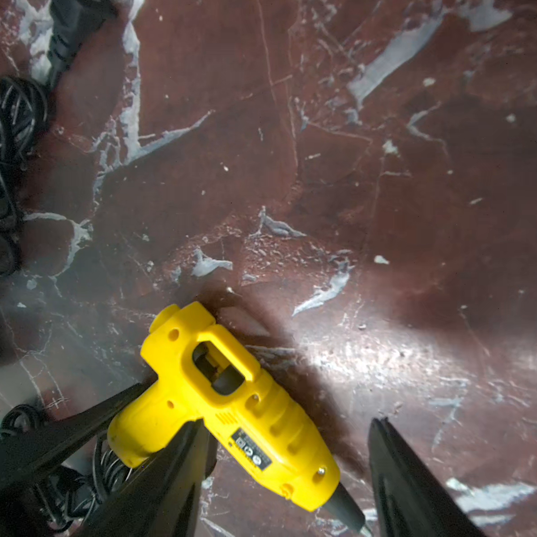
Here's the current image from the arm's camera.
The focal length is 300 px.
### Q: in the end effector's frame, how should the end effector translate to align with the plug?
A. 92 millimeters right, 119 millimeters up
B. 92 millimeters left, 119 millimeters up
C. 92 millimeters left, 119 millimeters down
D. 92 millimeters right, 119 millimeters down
B. 92 millimeters left, 119 millimeters up

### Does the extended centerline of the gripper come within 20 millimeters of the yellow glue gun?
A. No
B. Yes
A. No

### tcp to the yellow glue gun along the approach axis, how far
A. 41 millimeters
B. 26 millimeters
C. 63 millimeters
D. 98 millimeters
A. 41 millimeters

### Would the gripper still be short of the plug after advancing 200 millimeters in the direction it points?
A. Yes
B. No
B. No

